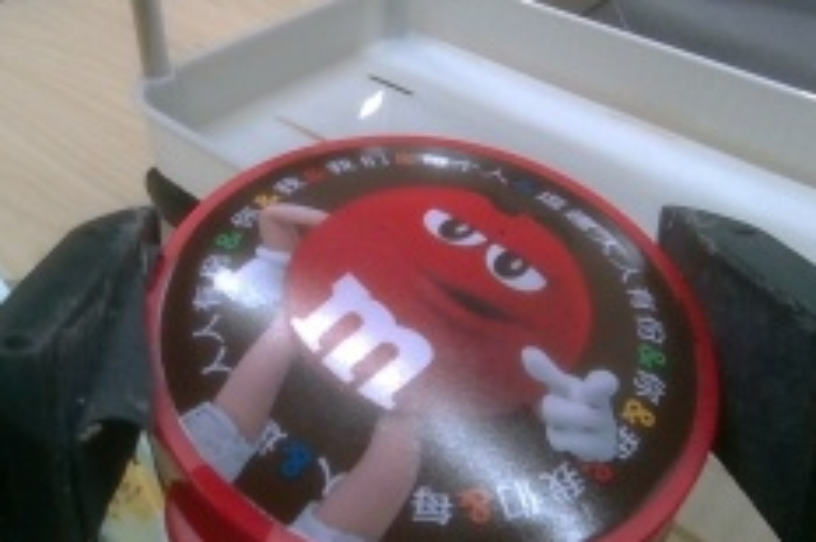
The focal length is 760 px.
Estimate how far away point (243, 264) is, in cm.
9.0
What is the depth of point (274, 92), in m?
0.39
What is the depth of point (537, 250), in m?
0.09
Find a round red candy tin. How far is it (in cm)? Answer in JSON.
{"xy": [436, 403], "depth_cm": 7.8}
